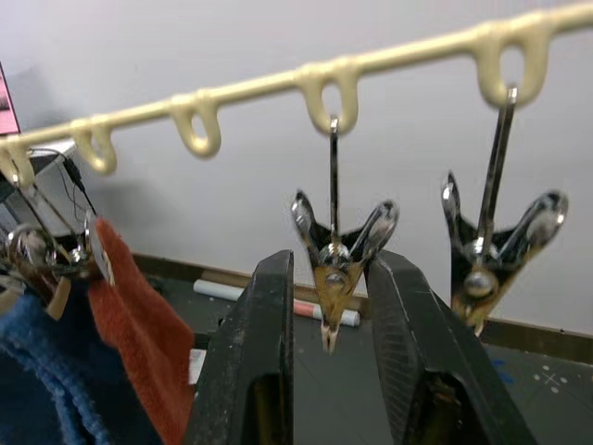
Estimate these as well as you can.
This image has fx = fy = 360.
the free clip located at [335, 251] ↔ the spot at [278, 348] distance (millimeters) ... 45
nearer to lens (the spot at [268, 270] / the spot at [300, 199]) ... spot at [268, 270]
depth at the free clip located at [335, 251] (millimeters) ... 105
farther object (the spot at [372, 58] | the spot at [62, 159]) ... spot at [62, 159]
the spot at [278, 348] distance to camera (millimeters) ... 65
